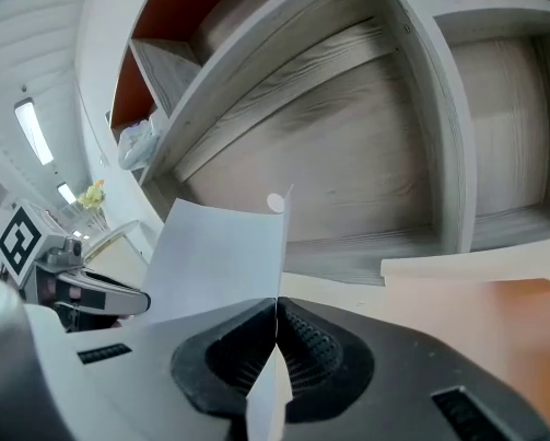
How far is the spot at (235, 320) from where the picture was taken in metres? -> 0.075m
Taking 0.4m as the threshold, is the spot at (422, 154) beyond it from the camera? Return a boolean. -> False
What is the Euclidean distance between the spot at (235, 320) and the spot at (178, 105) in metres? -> 0.257m
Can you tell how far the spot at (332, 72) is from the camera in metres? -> 0.175m
